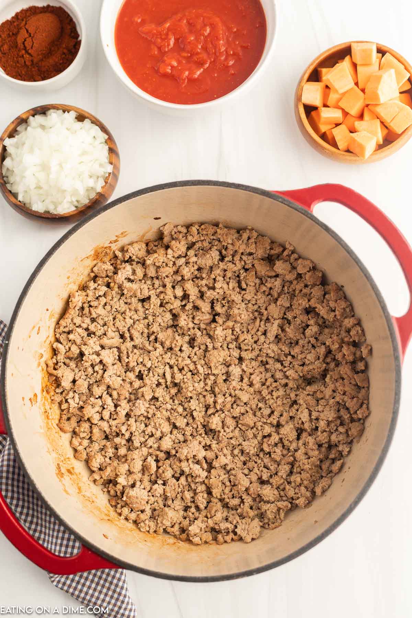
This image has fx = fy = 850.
[INFO] the cooked ground turkey observed depth: 56.0 cm.
[INFO] measured depth of the point at <315, 454>: 54.6 cm.
[INFO] the point at <61, 426> depth: 55.8 cm.
[INFO] camera-to-point at <43, 47> distance: 58.4 cm.
[INFO] Distance (the point at <43, 47>, the cooked ground turkey at <211, 382>): 25.7 cm.
[INFO] depth of the point at <16, 488>: 56.3 cm.
